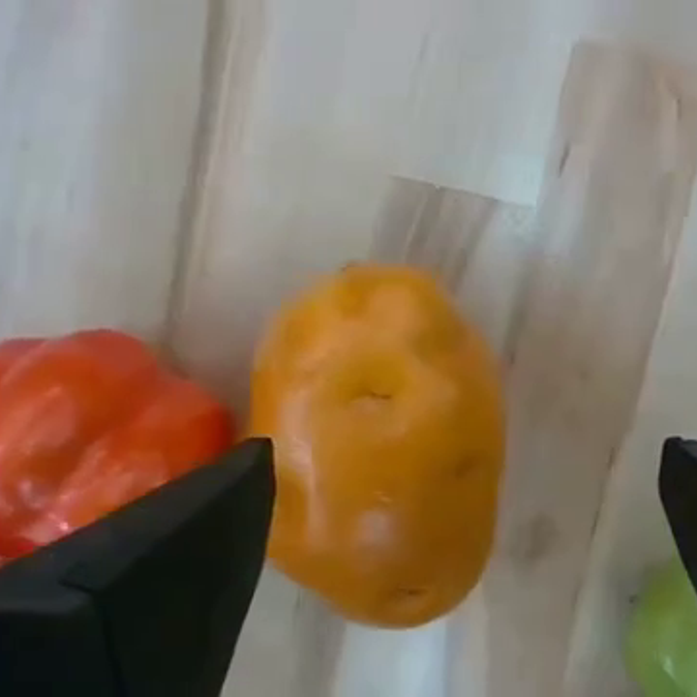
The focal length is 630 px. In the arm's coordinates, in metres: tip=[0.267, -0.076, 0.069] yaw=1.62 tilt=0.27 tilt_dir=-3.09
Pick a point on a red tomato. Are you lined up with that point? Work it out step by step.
Red tomato: pixel (41, 455)
Spot straight below the gripper: (460, 429)
Offset right in the image: about -0.089 m
Offset up in the image: about -0.004 m
Image right, in the arm's axes = (cos(yaw), sin(yaw)) = (cos(1.62), sin(1.62)) = (-0.049, 0.999)
Image up, in the arm's axes = (-sin(yaw), cos(yaw)) = (-0.999, -0.049)
Move = offset right * image right + offset up * image up = -0.089 * (-0.049, 0.999) + (-0.004) * (-0.999, -0.049) = (0.008, -0.089) m
New position = tip + move = (0.267, -0.076) + (0.008, -0.089) = (0.275, -0.165) m
Length of the move = sqrt(0.008^2 + (-0.089)^2) = 0.089 m
Lined up (within 0.02 m)? 0.089 >= 0.02, so no
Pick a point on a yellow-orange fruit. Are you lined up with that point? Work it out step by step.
Yellow-orange fruit: pixel (380, 446)
Spot straight below the gripper: (460, 429)
Offset right in the image: about -0.018 m
Offset up in the image: about -0.003 m
Image right, in the arm's axes = (cos(yaw), sin(yaw)) = (cos(1.62), sin(1.62)) = (-0.049, 0.999)
Image up, in the arm's axes = (-sin(yaw), cos(yaw)) = (-0.999, -0.049)
Move = offset right * image right + offset up * image up = -0.018 * (-0.049, 0.999) + (-0.003) * (-0.999, -0.049) = (0.004, -0.018) m
New position = tip + move = (0.267, -0.076) + (0.004, -0.018) = (0.271, -0.094) m
Length of the move = sqrt(0.004^2 + (-0.018)^2) = 0.018 m
Lined up (within 0.02 m)? 0.018 < 0.02, so yes
